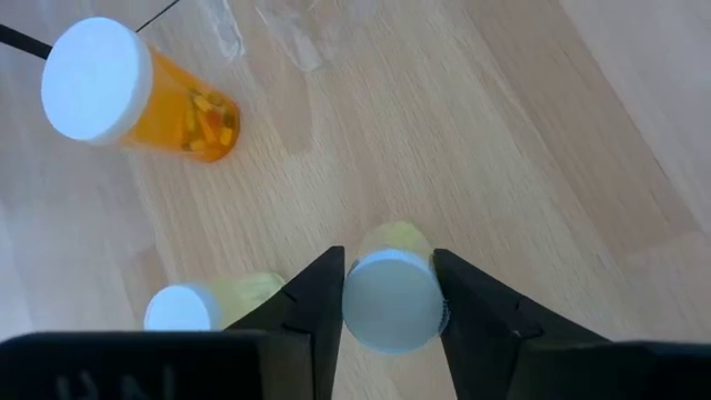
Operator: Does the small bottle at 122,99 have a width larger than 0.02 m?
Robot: yes
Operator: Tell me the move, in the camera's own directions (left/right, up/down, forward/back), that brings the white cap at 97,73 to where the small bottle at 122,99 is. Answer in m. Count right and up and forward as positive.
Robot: +0.011, -0.010, -0.003
